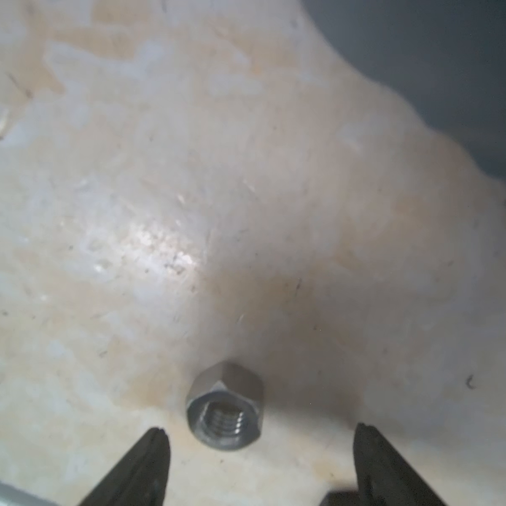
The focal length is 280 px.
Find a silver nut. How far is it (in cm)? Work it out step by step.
Position in the image: (224, 397)
Endpoints: (186, 405), (263, 405)
Apparent size = 263 - 186 = 77 px
Actual size ≈ 2.5 cm
Depth = focal length * actual size / apparent size = 280 * 2.5 / 77 = 9.1 cm
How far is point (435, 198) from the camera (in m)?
0.074
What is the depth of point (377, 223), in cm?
7.7
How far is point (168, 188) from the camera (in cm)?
7.9
